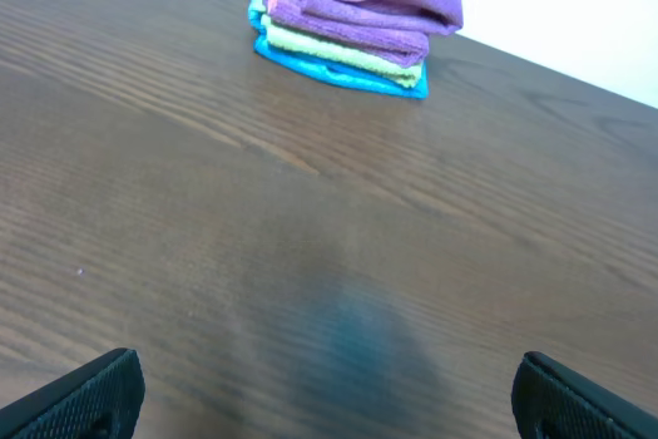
Is the green cloth @ [288, 39] left or right of the gripper, and by how much (millimeters)?
31mm left
To point the jaws dead-on at the blue cloth @ [334, 73], how much should they move horizontally and vertically in the end effector's frame (millimeters)?
9mm right, 33mm up
Is the gripper going to be short of the green cloth @ [288, 39] even after moving 560mm in the direction it points? Yes or no?
No
The green cloth @ [288, 39]: does the gripper go up or down in its camera picture to point straight at it?
Up
How far off is the blue cloth @ [334, 73] from whoever took this picture (millimeters)?
Around 379mm
